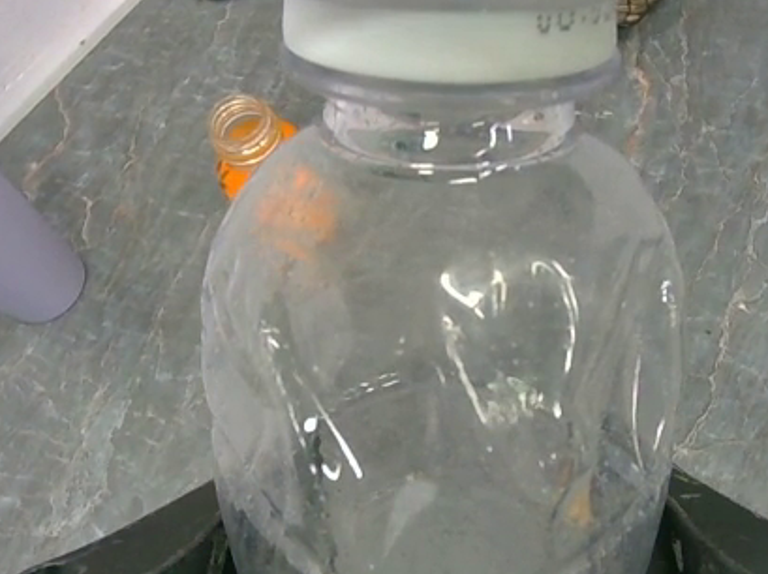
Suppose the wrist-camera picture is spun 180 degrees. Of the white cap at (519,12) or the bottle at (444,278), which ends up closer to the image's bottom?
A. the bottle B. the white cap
B
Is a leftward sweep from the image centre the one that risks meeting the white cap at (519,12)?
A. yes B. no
B
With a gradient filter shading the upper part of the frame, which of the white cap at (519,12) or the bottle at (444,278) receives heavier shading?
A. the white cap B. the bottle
A
